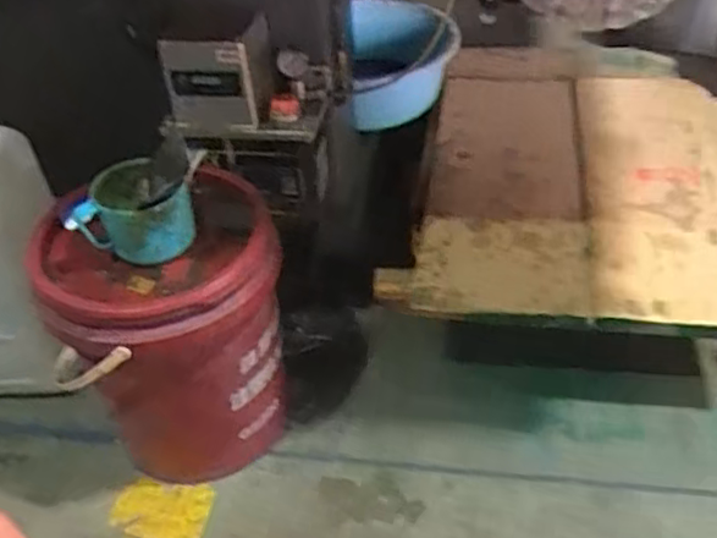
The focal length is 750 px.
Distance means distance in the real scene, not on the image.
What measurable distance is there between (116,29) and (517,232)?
2.059 feet

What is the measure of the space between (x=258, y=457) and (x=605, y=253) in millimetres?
592

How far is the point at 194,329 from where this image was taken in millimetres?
844

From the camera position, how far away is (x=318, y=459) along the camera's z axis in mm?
1087

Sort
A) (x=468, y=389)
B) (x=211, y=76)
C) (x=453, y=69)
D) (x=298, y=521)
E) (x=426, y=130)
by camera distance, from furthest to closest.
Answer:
(x=453, y=69)
(x=426, y=130)
(x=468, y=389)
(x=298, y=521)
(x=211, y=76)

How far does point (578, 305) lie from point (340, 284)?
0.43 meters

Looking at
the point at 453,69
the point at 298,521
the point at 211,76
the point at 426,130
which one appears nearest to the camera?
the point at 211,76

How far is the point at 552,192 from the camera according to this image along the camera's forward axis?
1174mm

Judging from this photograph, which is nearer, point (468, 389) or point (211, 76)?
point (211, 76)

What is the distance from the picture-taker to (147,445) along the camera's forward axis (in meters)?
1.09

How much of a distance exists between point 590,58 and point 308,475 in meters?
1.00

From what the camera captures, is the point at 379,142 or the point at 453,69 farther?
the point at 453,69

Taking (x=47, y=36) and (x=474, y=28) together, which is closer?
(x=47, y=36)

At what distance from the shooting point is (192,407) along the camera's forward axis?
998 millimetres

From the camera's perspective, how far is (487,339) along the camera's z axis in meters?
1.22

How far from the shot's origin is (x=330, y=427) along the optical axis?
1109 mm

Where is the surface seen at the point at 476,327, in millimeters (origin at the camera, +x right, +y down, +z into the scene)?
(196, 96, 1228)

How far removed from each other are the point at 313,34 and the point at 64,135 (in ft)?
1.29

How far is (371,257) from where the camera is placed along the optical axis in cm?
124.4

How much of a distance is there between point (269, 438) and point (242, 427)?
0.330ft

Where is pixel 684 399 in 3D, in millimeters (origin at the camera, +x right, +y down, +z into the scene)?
(501, 200, 1124)

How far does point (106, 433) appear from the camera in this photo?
1144mm

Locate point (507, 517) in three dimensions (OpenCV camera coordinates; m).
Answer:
(0.201, 0.334, 0.998)
